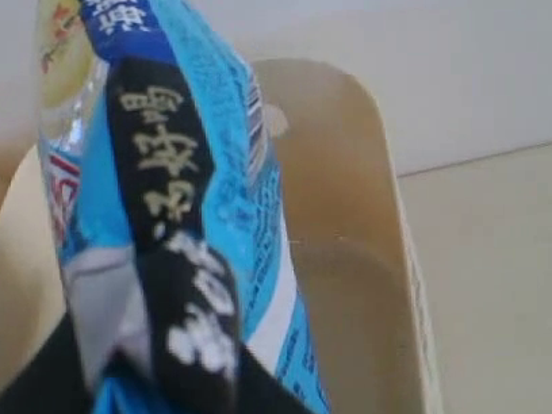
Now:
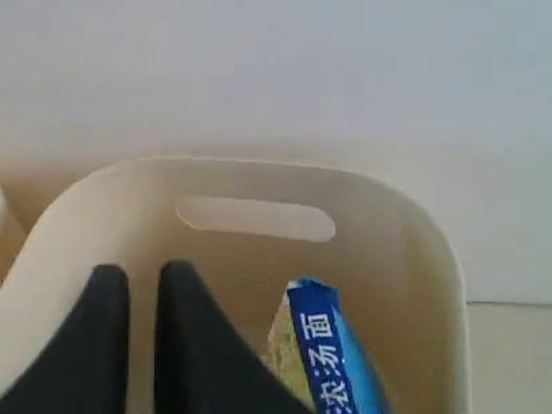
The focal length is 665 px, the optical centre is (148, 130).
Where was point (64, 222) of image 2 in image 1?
[39, 175]
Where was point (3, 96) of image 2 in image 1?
out of view
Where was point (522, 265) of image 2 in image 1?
[492, 121]
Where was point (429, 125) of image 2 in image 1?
out of view
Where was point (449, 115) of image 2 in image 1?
out of view
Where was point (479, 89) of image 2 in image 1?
out of view
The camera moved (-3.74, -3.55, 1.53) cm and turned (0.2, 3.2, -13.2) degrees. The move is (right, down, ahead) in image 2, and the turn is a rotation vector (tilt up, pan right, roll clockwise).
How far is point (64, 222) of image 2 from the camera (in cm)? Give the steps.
Same point in image 1: (39, 175)
Lens distortion: small
Without the rotation = (39, 175) rotated by (-0.2, -3.2, 13.2) degrees = (-7, 147)
Parallax in y = 147 - 222 = -75 px
Pixels from centre = 147 - 130 = 17 px
Depth = (focal length * move down - pixels from centre * move ahead) / parallax = (665 * (-3.55) - 17 * 1.53) / (-75) = (-2360.75 - 26.01) / (-75) = -2386.76 / (-75) = 31.8 cm
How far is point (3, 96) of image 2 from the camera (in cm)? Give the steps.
Same point in image 1: out of view, so can't triangulate
Depth by eye: about 34.1 cm
